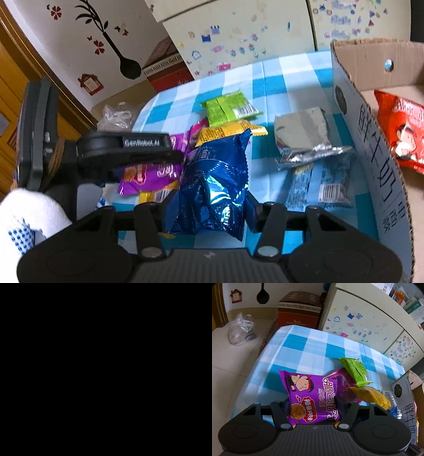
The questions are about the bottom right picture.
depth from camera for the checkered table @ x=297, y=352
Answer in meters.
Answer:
about 0.22 m
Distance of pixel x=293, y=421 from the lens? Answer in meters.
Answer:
about 0.11 m
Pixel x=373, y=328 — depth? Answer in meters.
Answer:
about 0.24 m
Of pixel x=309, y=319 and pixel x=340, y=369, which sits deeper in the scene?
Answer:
pixel x=309, y=319
